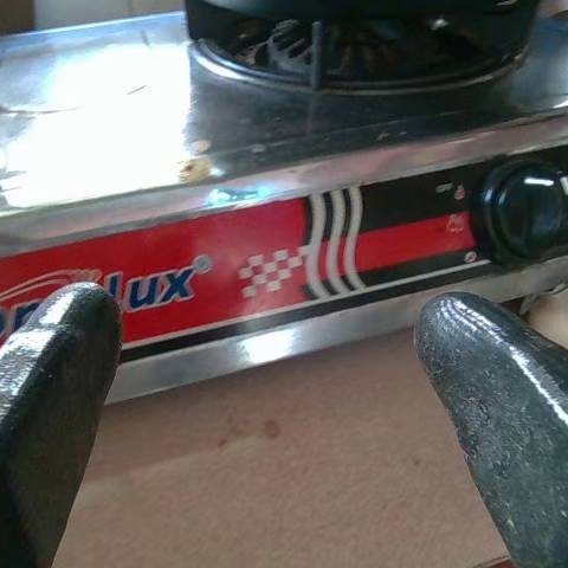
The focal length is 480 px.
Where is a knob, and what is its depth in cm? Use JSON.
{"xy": [529, 210], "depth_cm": 21.7}
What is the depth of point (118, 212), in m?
0.189
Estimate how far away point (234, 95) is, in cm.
26.6
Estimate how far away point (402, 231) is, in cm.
21.7
